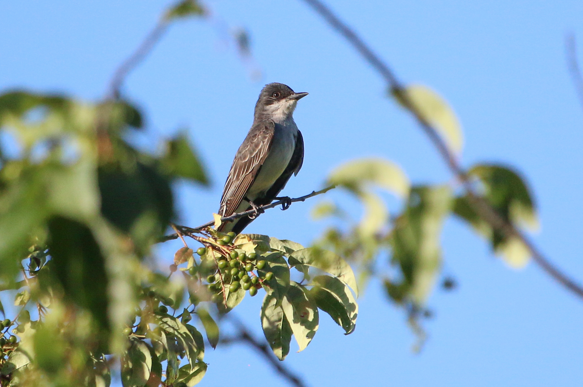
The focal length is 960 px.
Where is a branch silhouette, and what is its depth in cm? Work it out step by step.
Pixel: (247, 213)
Edge pixels: (158, 241), (334, 186)
Apparent span = √((334 - 158)² + (241 - 186)²) = 184 px
Actual span ≈ 18.7 cm
Distance = focal length · actual span / apparent span = 960 · 18.7 / 184 = 97.6 cm
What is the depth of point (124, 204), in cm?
52.1
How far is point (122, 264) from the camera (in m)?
0.512
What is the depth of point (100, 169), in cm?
52.5
